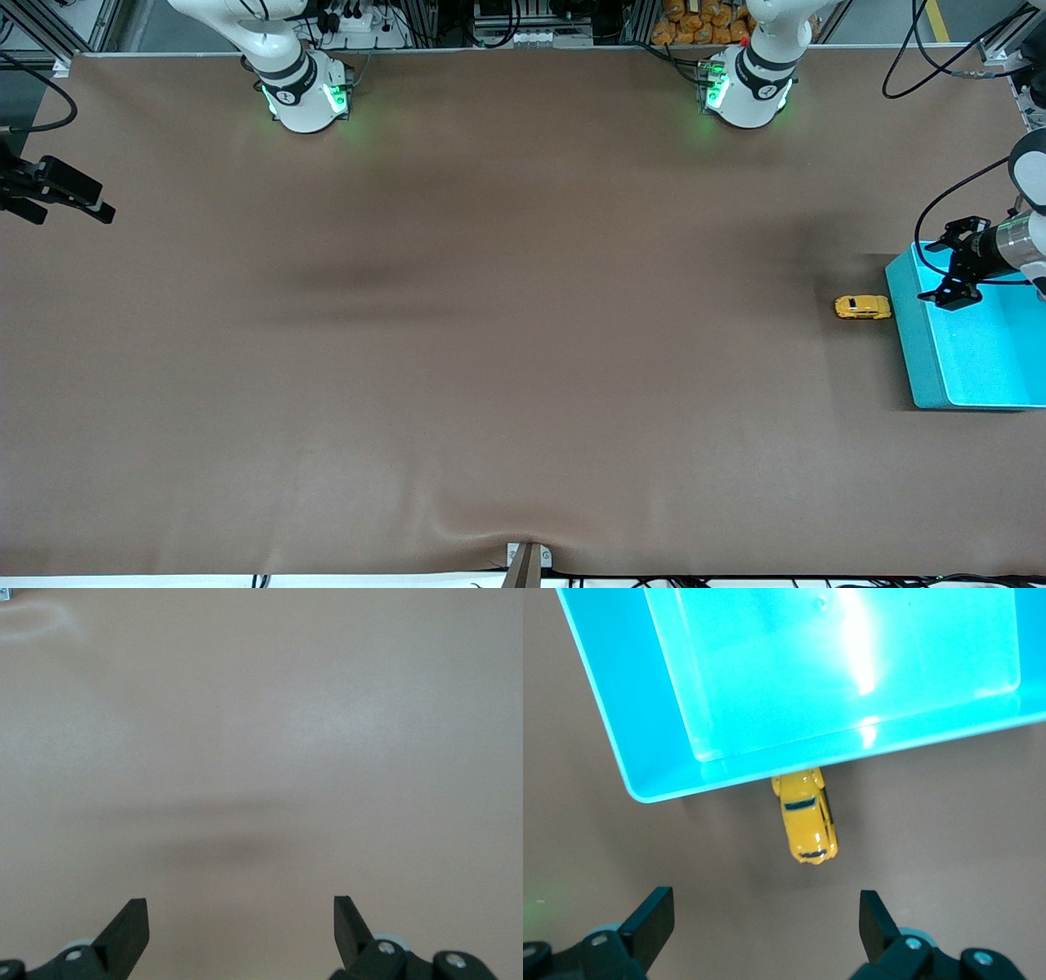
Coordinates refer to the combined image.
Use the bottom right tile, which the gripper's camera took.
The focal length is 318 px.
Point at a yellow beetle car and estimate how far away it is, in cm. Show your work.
Location: (805, 817)
Edges: (784, 824), (829, 812)
Span in the image = √((829 − 784)² + (824 − 812)²) = 47 px
Real span ≈ 4.4 cm
Depth = focal length × real span / span in the image = 318 × 4.4 / 47 = 29.8 cm
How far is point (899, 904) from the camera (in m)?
0.34
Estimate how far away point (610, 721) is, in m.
0.22
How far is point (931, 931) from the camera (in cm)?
33.8
